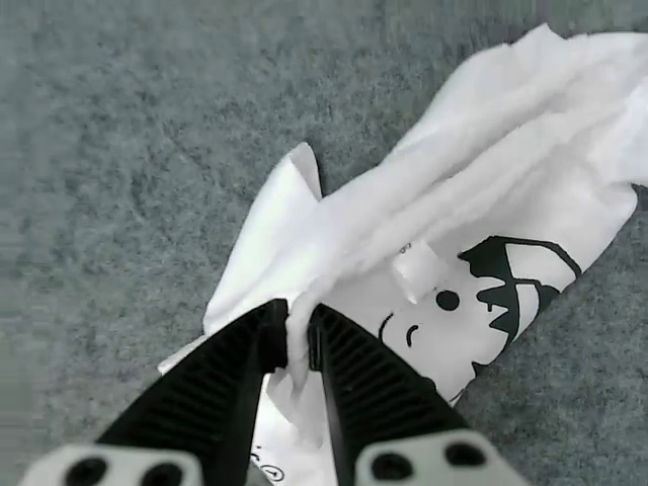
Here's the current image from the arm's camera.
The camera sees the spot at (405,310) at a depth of twenty centimetres.
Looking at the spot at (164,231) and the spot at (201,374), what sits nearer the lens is the spot at (201,374).
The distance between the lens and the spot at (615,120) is twenty centimetres.
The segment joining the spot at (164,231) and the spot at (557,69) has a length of nineteen centimetres.
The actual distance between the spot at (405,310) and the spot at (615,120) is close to twelve centimetres.
